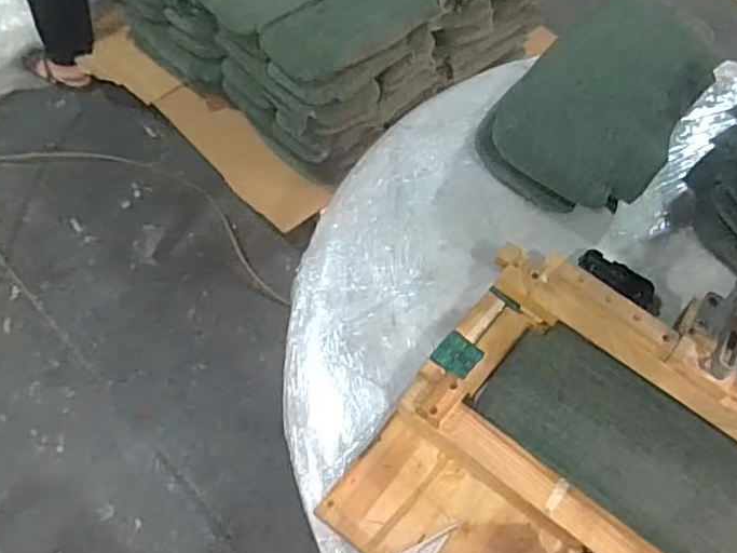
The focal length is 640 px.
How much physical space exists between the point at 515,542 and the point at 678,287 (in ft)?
1.455

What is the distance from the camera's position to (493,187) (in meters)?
0.955

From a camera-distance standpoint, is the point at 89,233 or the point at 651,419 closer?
the point at 651,419

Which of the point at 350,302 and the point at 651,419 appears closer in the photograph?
the point at 651,419

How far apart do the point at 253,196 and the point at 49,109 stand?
0.760 metres

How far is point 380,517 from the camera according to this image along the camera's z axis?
2.273 ft

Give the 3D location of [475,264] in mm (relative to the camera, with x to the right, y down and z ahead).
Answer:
(153, -18, 881)

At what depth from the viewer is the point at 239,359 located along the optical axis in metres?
1.644

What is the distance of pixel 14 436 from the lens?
1.561m

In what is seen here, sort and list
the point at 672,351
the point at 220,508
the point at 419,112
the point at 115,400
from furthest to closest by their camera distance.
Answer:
the point at 115,400, the point at 220,508, the point at 419,112, the point at 672,351

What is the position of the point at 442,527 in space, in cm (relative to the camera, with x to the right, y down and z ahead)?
(8.4, 27.4, 68.9)

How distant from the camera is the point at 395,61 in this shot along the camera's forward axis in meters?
1.617

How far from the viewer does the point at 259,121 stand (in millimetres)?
1802

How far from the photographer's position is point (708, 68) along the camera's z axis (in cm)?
98.1

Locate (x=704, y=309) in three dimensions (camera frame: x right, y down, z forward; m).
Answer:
(0.405, 0.040, 0.714)

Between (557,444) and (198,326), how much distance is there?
1.210 meters

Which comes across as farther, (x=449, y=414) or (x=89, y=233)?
(x=89, y=233)

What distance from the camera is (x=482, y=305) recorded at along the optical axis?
2.571 feet

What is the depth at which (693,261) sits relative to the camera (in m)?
0.883

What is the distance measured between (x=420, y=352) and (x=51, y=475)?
109.5 cm

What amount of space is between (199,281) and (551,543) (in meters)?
1.308

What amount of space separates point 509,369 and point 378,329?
0.186 meters

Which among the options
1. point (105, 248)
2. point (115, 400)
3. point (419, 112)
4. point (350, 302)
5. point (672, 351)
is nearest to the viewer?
point (672, 351)
